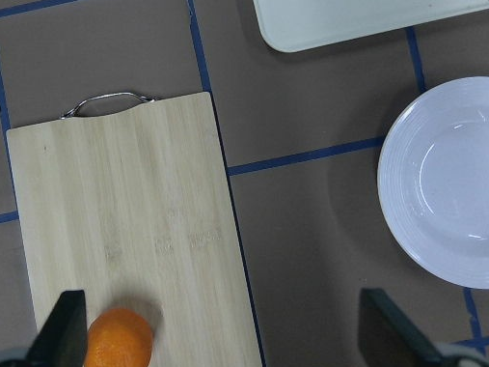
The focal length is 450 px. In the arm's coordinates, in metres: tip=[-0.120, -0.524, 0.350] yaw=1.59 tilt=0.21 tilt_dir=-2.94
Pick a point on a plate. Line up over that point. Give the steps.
Plate: pixel (435, 154)
Where the gripper would land: (210, 219)
Gap right in the picture ≈ 0.250 m
Gap up in the picture ≈ 0.068 m
Picture right, in the arm's axes = (cos(yaw), sin(yaw)) = (cos(1.59), sin(1.59)) = (-0.019, 1.000)
Picture up, in the arm's axes = (-sin(yaw), cos(yaw)) = (-1.000, -0.019)
Move = gap right * picture right + gap up * picture up = 0.250 * (-0.019, 1.000) + 0.068 * (-1.000, -0.019) = (-0.073, 0.249) m
Goal = tip + move = (-0.120, -0.524) + (-0.073, 0.249) = (-0.193, -0.275) m
Length of the move = sqrt((-0.073)^2 + 0.249^2) = 0.259 m
Lined up already (within 0.02 m)? 0.259 >= 0.02, so no
